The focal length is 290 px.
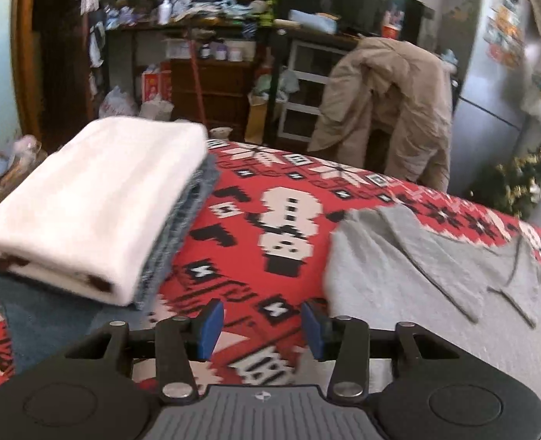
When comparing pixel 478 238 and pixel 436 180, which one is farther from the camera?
pixel 436 180

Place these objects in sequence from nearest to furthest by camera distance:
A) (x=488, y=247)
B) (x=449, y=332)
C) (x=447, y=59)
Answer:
1. (x=449, y=332)
2. (x=488, y=247)
3. (x=447, y=59)

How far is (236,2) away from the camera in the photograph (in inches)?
54.08

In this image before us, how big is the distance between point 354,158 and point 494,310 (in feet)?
3.15

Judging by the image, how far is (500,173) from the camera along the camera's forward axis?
120.2 cm

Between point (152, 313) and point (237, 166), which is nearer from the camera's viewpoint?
point (152, 313)

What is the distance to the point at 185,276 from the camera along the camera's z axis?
226 mm

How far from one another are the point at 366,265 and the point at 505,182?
149.0cm

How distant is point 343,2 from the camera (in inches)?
54.52

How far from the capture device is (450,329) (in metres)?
0.21

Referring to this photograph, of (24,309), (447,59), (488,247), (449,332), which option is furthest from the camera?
(447,59)

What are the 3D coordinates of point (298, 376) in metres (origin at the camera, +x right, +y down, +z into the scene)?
(0.018, 0.099, 0.163)

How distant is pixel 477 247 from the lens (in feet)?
1.02

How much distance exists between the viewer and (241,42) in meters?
1.43

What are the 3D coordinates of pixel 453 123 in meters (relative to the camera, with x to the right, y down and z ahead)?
(0.991, -0.540, 1.271)

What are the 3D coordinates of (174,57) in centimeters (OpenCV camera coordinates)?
(-56.0, -98.1, 146.4)

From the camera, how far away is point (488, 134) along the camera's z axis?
4.108 feet

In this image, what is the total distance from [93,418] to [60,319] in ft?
0.49

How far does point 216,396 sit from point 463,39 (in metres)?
1.82

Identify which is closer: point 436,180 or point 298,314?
point 298,314

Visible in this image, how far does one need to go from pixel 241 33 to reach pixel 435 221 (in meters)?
1.50

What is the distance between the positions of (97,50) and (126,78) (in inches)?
20.79

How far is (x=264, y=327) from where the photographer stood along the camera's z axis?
7.89 inches
